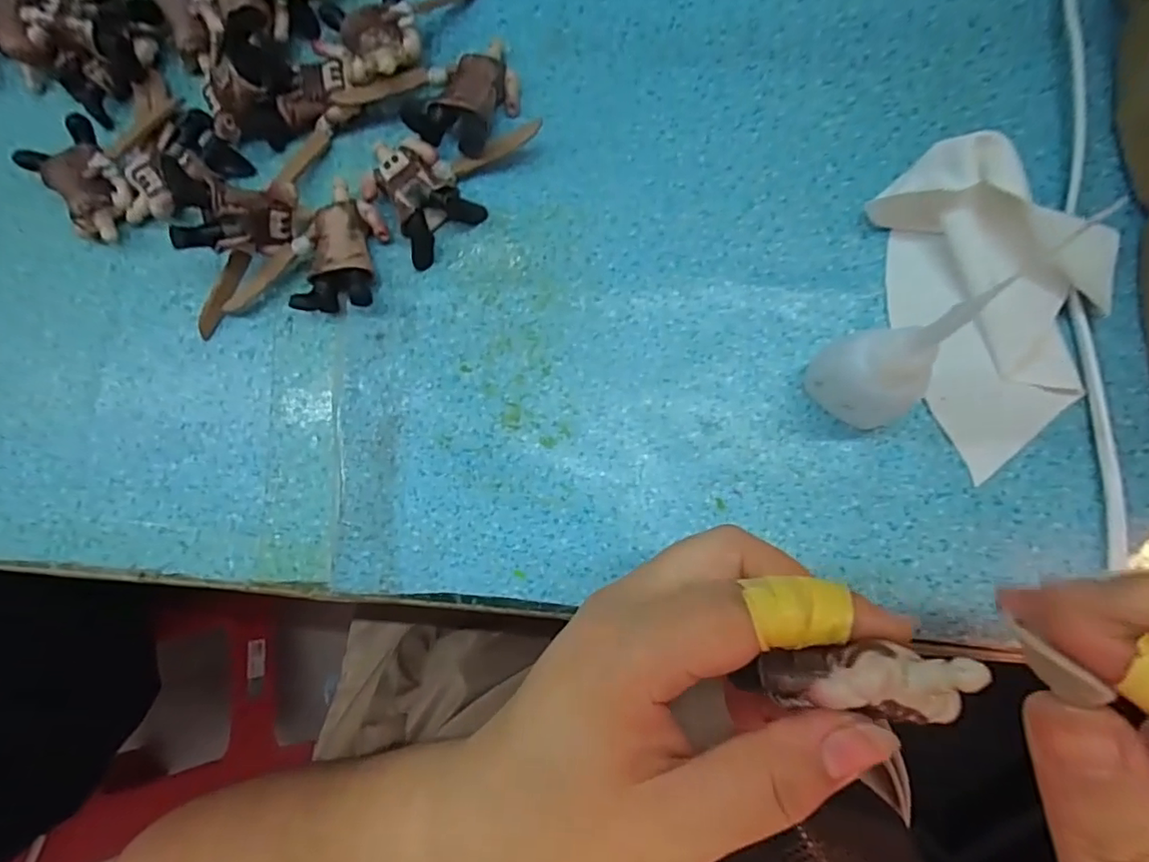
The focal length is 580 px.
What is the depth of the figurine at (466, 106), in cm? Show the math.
Edge pixels: (406, 126), (503, 45)
Real span ≈ 5.7 cm
Span in pixels = √((503 - 406)² + (126 - 45)²) = 126 px
Depth = focal length · real span / span in pixels = 580 · 5.7 / 126 = 26.2 cm
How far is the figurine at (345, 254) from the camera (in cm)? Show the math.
Edge pixels: (344, 182), (307, 311)
Real span ≈ 6.0 cm
Span in pixels = √((344 - 307)² + (311 - 182)²) = 134 px
Depth = focal length · real span / span in pixels = 580 · 6.0 / 134 = 26.0 cm
